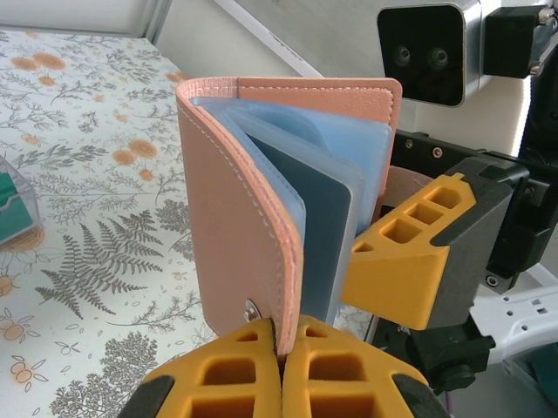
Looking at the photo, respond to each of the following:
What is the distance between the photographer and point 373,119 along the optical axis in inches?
5.18

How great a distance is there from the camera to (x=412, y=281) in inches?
4.47

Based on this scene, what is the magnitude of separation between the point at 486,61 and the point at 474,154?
0.124 ft

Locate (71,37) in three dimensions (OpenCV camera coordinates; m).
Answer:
(-0.357, -0.300, 0.593)

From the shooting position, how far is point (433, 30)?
0.453ft

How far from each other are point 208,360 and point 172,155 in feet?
1.631

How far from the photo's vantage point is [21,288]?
29.9 centimetres

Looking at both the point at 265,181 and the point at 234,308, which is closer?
the point at 265,181

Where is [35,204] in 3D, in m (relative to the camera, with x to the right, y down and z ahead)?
(-0.244, -0.005, 0.346)

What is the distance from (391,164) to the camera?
0.180m

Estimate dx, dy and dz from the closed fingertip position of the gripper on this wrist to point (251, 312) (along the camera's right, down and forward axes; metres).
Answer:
(-0.009, -0.003, 0.012)

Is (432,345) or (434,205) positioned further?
(432,345)

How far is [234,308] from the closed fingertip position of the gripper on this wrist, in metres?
0.029

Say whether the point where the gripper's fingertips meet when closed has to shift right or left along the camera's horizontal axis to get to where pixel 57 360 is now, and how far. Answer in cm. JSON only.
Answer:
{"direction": "left", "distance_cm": 18.1}

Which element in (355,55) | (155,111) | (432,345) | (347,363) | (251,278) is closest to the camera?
(347,363)

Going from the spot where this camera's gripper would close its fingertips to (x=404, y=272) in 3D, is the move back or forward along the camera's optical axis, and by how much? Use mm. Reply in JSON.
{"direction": "forward", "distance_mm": 19}

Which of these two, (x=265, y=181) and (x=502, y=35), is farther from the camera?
(x=502, y=35)

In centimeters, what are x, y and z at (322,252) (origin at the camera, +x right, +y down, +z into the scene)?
(1.4, 1.3, 10.5)

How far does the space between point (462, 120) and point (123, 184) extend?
1.303 feet

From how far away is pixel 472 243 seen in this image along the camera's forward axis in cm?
11.7

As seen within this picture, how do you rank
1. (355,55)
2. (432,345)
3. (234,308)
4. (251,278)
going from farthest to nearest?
(355,55)
(432,345)
(234,308)
(251,278)

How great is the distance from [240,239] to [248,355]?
0.112ft

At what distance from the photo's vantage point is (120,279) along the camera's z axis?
355mm

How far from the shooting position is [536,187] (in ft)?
0.455

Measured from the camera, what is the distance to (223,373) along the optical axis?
0.072 m

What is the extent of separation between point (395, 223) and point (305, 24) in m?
0.680

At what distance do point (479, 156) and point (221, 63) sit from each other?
757mm
